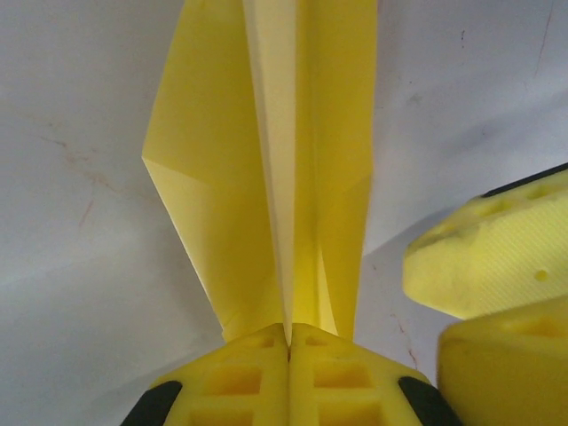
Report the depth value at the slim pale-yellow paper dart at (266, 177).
The distance from the camera to the slim pale-yellow paper dart at (266, 177) is 10.0 cm.
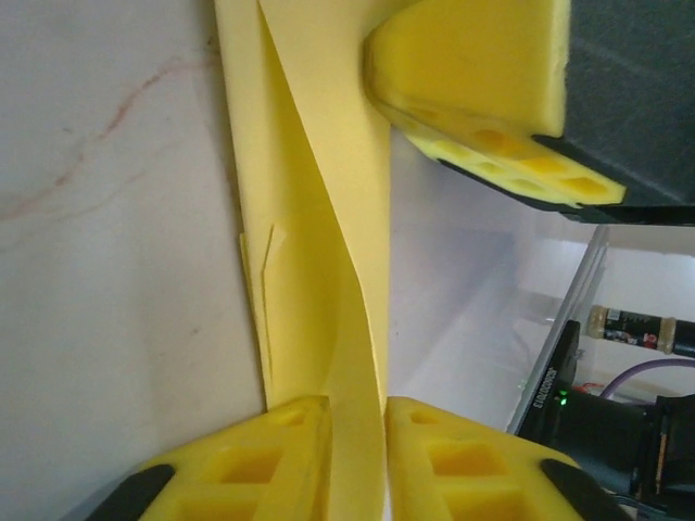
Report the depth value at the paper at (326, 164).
The distance from the camera to the paper at (326, 164) is 8.5 cm.
